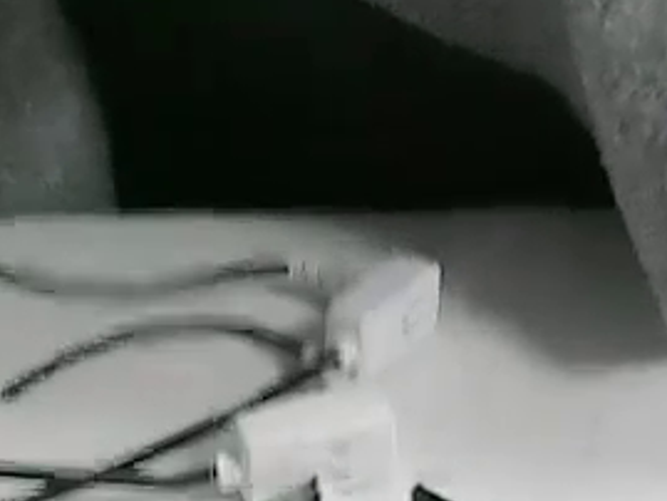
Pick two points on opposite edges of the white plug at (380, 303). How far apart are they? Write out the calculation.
Physical size ~ 3.3 cm
Edges: (362, 276), (410, 348)
Apparent size = sqrt((410 - 362)**2 + (348 - 276)**2) = 87 px
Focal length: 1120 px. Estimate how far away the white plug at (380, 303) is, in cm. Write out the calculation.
Distance = focal length * physical size / apparent size = 1120 * 3.3 / 87 = 42.5 cm
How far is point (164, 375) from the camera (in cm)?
40.4
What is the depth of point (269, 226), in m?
0.484
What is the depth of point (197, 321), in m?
0.431
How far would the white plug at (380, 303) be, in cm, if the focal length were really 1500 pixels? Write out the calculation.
Distance = focal length * physical size / apparent size = 1500 * 3.3 / 87 = 56.9 cm
